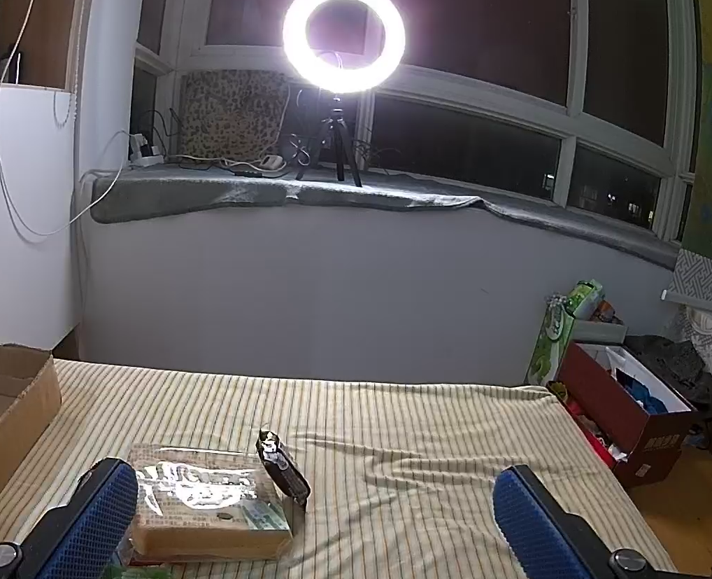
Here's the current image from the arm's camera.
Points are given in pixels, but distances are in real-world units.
| Distance (point (403, 533), point (426, 5)) | 171.0 centimeters |
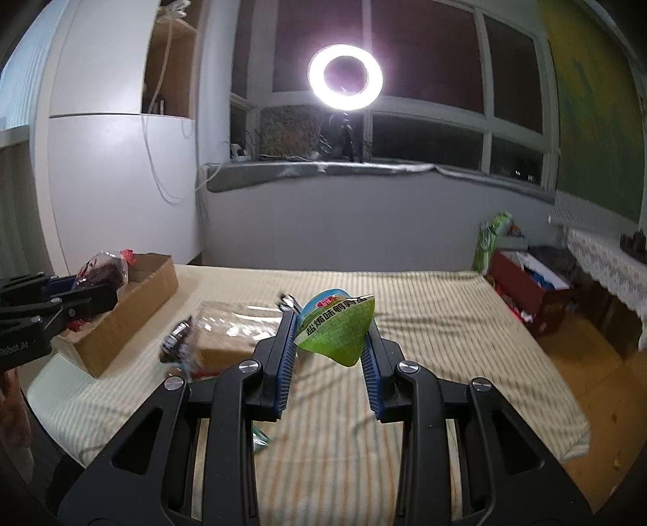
| Distance (point (262, 234), point (279, 82)) | 108.7 centimeters |
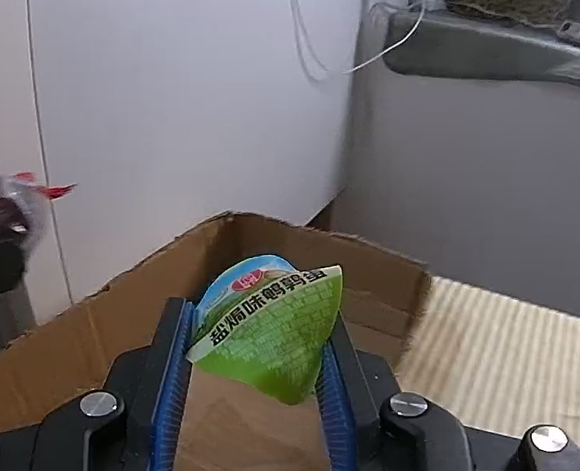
| Distance (point (405, 88), point (366, 20)) | 13.0 centimeters |
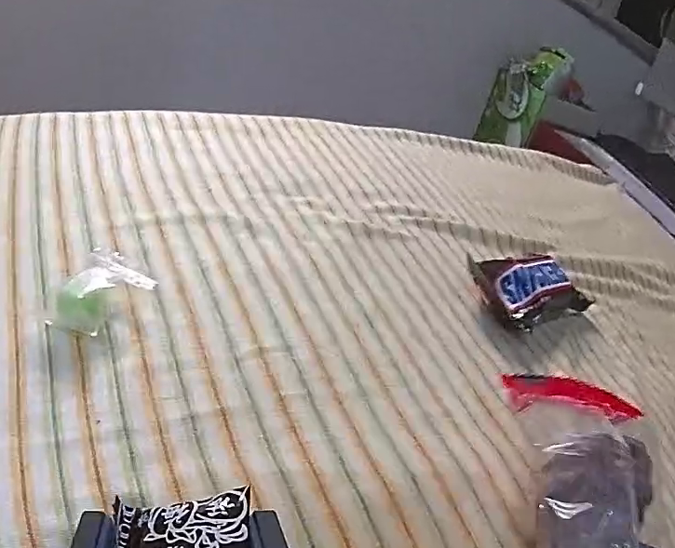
| Distance (point (363, 527), point (260, 238)) | 12.5 centimeters |
